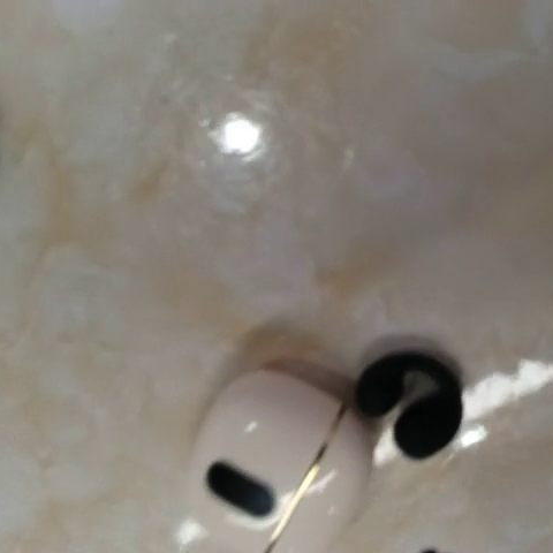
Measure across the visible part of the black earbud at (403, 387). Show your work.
Physical size ~ 2.6 cm
Endpoints: (376, 361), (453, 436)
Apparent size = sqrt((453 - 376)**2 + (436 - 361)**2) = 107 px
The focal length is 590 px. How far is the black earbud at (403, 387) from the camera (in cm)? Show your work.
Depth = focal length * physical size / apparent size = 590 * 2.6 / 107 = 14.3 cm
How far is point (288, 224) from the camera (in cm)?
14.4
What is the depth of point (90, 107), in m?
0.147
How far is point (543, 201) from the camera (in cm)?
13.1
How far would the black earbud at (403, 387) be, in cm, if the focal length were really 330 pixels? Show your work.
Depth = focal length * physical size / apparent size = 330 * 2.6 / 107 = 8.0 cm
